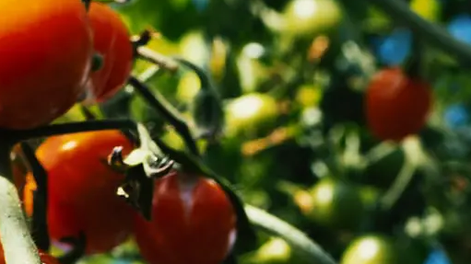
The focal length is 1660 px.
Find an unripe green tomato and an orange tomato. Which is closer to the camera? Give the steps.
Unripe green tomato: pixel (335, 203), depth ≈ 47.3 cm
Orange tomato: pixel (8, 43), depth ≈ 25.7 cm
Depths: 25.7 < 47.3
Answer: orange tomato
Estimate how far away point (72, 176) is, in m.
0.298
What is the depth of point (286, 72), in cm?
51.4
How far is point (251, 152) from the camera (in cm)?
48.6
